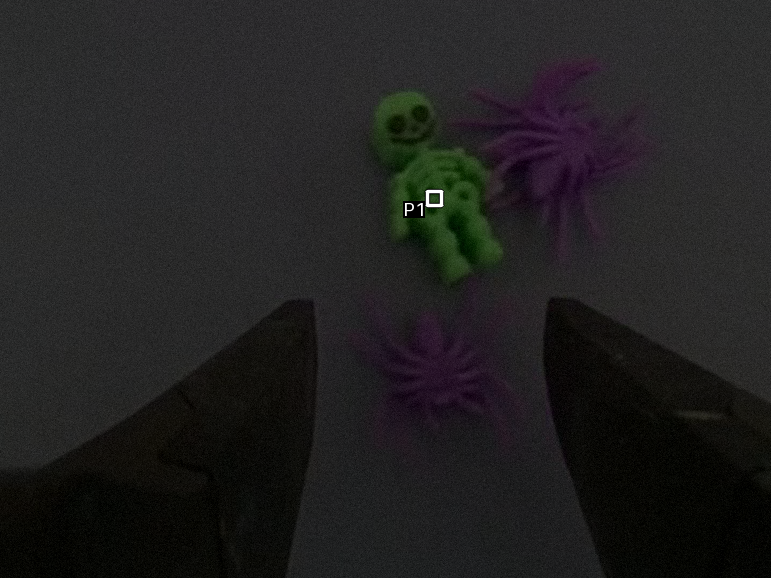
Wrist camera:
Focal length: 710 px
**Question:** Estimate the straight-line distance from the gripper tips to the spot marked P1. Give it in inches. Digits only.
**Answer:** 1.0

